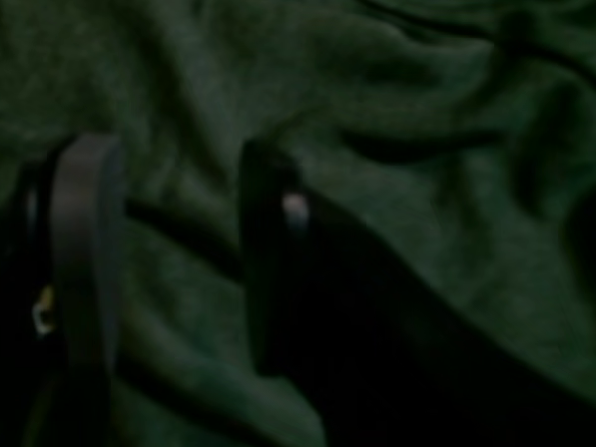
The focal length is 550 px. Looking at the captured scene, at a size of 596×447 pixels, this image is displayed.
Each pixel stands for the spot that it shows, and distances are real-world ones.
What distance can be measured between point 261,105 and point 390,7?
0.158ft

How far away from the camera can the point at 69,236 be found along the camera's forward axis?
0.264 ft

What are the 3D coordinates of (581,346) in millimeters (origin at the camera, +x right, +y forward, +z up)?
(69, 158, -31)

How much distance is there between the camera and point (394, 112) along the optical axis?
167mm

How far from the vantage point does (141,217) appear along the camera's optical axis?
0.16m

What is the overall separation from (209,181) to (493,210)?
7.9 cm

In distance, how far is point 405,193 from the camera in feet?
0.54

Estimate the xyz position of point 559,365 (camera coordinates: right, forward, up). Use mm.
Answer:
(64, 157, -36)

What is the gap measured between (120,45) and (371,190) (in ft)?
0.30

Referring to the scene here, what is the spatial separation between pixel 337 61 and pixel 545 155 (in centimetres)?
6.1

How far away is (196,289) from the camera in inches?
6.19

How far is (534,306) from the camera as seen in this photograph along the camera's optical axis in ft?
0.52

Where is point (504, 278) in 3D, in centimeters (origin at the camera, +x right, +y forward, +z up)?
(5.3, 16.1, -1.4)

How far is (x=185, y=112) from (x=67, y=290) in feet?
0.31

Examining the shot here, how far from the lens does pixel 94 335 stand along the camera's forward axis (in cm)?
8.8

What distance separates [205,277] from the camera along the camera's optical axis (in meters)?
0.16

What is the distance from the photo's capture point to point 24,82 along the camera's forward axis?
0.17 meters

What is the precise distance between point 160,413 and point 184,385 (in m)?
0.01
